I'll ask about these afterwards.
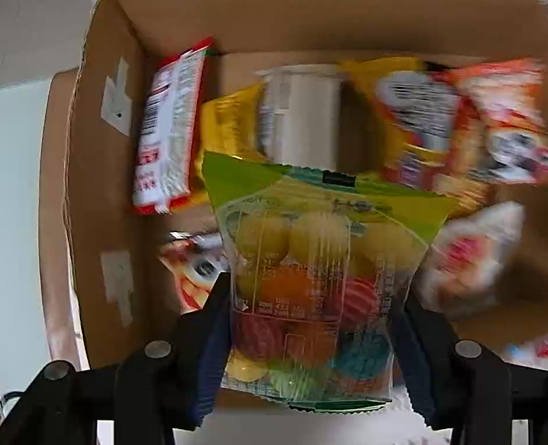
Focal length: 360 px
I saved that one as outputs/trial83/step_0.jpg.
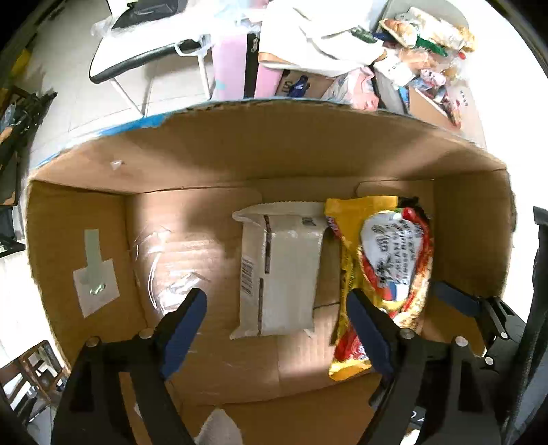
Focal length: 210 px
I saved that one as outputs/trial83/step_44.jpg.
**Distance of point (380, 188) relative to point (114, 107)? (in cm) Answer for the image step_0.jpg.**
Close to 19.8 cm.

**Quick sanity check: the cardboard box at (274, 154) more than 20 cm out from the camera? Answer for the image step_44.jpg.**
no

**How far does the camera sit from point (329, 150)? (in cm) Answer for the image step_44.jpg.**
Roughly 9.9 cm.

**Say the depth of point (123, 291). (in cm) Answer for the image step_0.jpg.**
Approximately 22.3 cm.

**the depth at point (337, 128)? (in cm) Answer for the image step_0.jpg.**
Close to 25.3 cm.

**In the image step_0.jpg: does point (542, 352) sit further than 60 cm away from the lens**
no

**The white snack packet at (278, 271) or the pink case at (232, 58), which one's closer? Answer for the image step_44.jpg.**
The closer one is the white snack packet.

